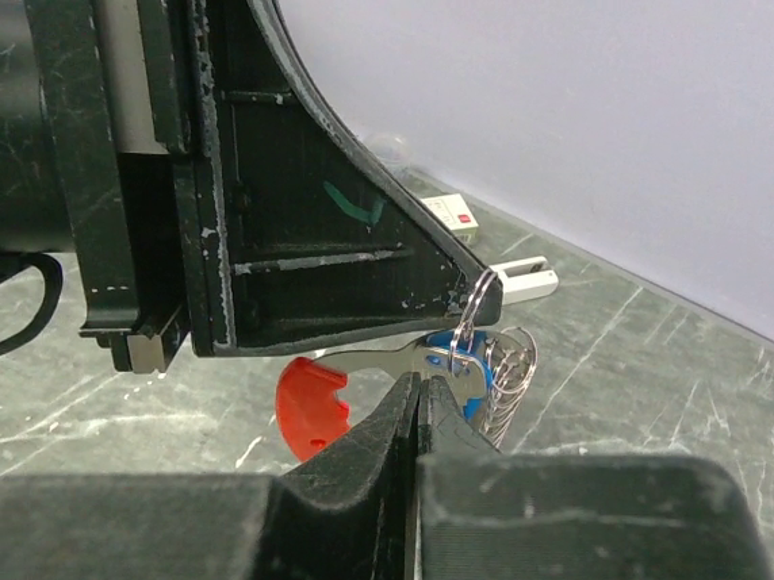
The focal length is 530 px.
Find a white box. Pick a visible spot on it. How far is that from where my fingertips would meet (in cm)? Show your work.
Where the fingertips would meet: at (432, 380), depth ≈ 14.9 cm
White box: at (449, 208), depth ≈ 59.6 cm
Ahead = object depth − fingertip depth = 59.6 − 14.9 = 44.7 cm
Right of the fingertips ≈ 1.1 cm
Down from the fingertips ≈ -14.2 cm
Straight-line distance = √(ahead² + right² + down²) = √(44.7² + 1.1² + (-14.2)²) = 46.9 cm
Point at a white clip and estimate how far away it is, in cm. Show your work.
Position in the image: (531, 277)
Edge pixels: (522, 260), (529, 299)
Size in pixels = √((529 − 522)² + (299 − 260)²) = 40 px
True size ≈ 4.3 cm
Distance from the camera = focal length × true size / size in pixels = 530 × 4.3 / 40 = 57.0 cm
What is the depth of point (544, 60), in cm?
55.0
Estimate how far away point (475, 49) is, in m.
0.572
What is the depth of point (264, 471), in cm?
42.0
